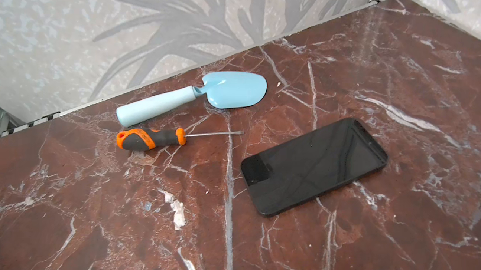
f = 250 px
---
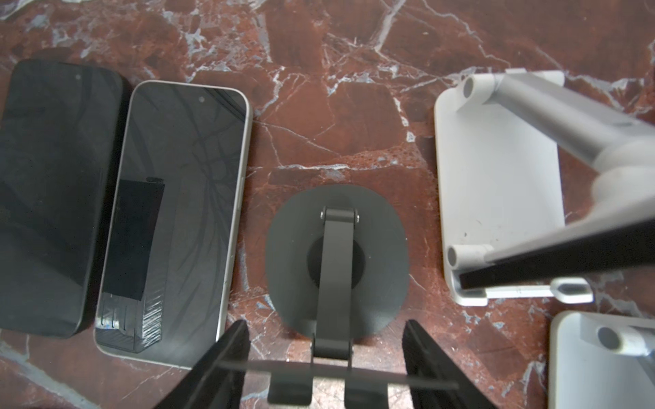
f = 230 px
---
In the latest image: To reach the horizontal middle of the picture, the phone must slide right.
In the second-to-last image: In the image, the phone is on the right.
